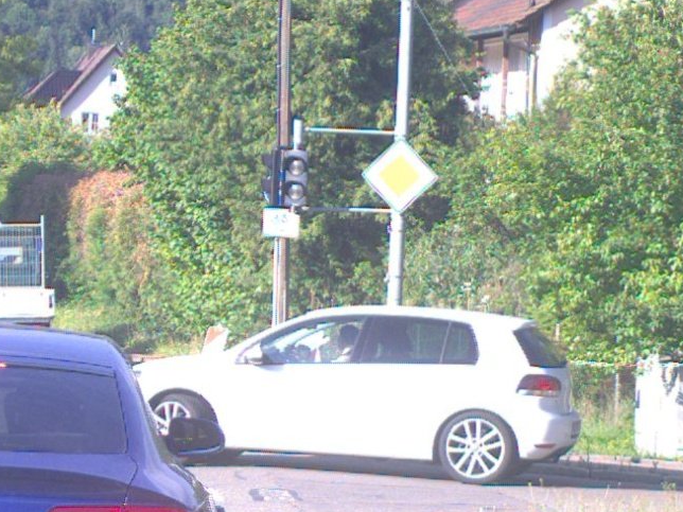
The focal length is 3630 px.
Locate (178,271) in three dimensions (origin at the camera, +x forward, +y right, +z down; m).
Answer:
(76.00, -3.40, 0.32)

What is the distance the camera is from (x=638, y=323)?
1493 inches

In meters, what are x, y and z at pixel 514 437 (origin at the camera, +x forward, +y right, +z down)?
(30.58, 1.45, 1.51)

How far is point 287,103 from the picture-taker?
200 ft

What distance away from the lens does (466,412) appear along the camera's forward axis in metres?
30.7

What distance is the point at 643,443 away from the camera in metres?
38.1

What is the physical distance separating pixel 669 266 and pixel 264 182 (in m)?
25.3

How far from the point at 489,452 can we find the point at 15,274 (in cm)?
2612

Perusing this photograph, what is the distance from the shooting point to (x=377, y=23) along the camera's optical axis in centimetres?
6142

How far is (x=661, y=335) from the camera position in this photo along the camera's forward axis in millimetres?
35708

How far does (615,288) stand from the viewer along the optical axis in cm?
3681

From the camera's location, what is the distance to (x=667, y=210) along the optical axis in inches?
1449

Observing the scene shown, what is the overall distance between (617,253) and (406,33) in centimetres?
2758

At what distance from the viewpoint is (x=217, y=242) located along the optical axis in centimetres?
6721

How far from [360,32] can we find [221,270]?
25.0 feet

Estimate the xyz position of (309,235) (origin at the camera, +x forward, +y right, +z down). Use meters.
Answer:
(59.46, -0.52, -0.33)
